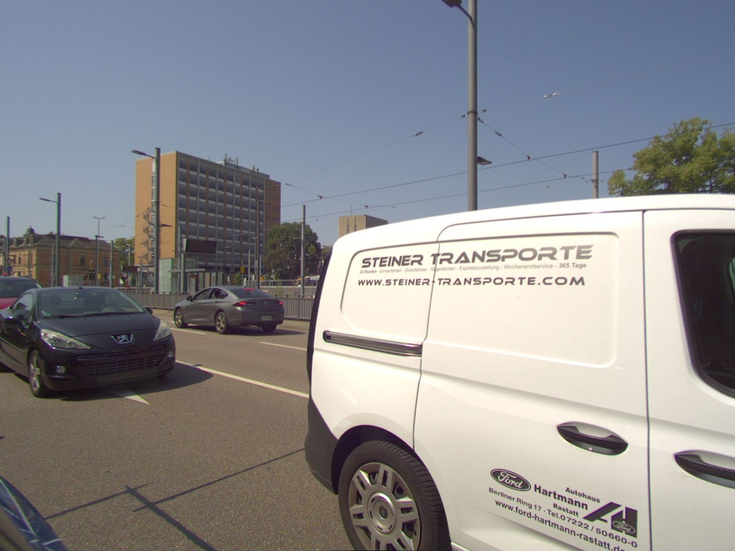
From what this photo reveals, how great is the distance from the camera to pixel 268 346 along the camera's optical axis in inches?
435

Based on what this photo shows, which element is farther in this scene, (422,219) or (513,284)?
(422,219)

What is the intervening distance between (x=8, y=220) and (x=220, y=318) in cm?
5410

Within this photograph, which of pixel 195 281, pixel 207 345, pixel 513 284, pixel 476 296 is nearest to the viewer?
pixel 513 284

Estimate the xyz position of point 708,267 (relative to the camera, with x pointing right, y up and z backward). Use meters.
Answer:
(1.08, 0.03, -1.43)

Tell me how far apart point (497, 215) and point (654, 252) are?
2.16 ft

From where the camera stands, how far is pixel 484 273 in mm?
2019

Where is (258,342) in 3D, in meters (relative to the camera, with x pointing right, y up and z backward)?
(-2.83, -1.70, -12.04)

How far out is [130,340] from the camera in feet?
20.5

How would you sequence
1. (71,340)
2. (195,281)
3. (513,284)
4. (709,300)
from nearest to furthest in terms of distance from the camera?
(709,300), (513,284), (71,340), (195,281)

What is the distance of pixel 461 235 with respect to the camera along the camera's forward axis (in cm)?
212

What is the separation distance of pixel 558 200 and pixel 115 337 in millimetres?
5877

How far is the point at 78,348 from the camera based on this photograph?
6063 millimetres

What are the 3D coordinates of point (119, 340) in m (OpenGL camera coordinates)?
(-3.26, -0.83, -6.10)

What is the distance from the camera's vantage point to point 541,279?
176cm

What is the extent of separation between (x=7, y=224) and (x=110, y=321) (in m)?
59.9

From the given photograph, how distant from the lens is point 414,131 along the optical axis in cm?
220

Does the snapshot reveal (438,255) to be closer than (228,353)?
Yes

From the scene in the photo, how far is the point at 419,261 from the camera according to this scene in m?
2.29

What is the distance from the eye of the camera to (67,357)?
5.68 m

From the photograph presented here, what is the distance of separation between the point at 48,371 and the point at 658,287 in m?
6.38

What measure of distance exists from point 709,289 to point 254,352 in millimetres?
9428
